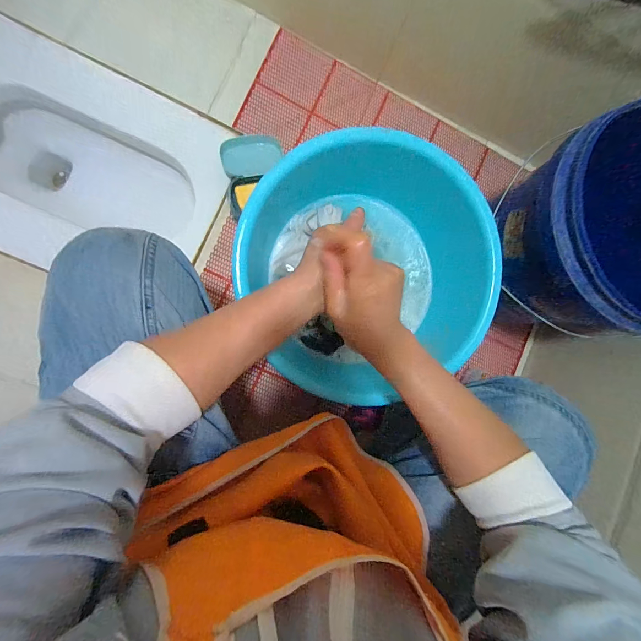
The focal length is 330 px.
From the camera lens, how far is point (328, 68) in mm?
749

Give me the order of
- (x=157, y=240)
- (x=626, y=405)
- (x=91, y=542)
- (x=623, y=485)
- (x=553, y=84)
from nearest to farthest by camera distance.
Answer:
(x=91, y=542), (x=157, y=240), (x=623, y=485), (x=626, y=405), (x=553, y=84)

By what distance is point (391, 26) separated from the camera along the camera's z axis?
676 mm

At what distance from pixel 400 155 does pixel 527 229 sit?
232 millimetres

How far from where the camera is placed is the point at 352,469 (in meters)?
0.387

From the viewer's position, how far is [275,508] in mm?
327

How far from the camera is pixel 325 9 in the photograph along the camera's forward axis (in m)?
0.685

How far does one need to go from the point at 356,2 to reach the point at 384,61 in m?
0.117

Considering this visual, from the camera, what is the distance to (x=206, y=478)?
320mm

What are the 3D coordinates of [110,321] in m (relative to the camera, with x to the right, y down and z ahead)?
(-0.176, 0.001, 0.277)

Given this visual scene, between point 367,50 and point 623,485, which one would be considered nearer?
point 623,485

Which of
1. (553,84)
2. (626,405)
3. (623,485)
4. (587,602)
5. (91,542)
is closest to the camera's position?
(91,542)

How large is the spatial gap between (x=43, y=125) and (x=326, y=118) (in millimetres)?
648

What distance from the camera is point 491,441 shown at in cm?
29.0

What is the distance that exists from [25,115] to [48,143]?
0.061m

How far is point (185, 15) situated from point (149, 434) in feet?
2.915

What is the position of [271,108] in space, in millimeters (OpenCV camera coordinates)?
(-109, -468, 729)

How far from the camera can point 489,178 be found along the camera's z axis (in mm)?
802

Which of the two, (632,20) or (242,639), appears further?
(632,20)

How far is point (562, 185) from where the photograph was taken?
1.412 ft

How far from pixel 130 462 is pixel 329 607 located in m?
0.144

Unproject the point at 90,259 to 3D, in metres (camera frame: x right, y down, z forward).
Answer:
(-0.192, -0.051, 0.276)

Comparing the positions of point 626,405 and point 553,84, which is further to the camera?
point 553,84
